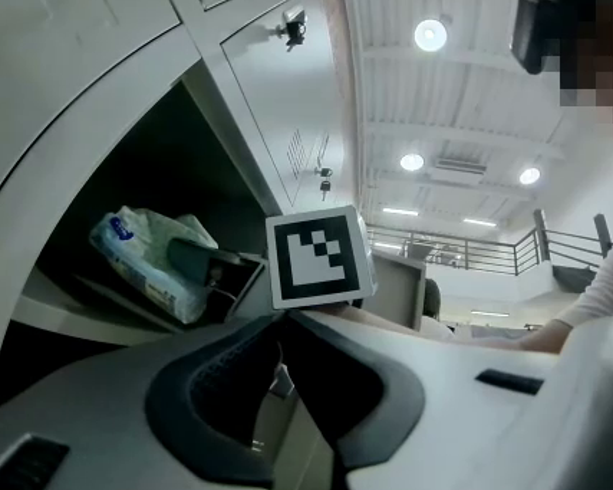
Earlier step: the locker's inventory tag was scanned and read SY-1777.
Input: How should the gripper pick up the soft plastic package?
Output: Grip it gently around its middle so the soft plastic isn't crushed or torn.
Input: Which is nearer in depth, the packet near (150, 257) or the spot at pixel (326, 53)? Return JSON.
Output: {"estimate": "packet near (150, 257)"}
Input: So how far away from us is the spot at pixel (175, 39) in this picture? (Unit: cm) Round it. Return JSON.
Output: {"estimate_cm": 9}
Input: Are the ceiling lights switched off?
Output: No, they are on.
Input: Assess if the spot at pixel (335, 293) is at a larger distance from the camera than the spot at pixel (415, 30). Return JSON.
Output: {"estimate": false}
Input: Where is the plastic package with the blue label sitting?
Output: It is inside the open locker compartment on the left.
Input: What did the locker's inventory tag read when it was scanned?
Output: SY-1777
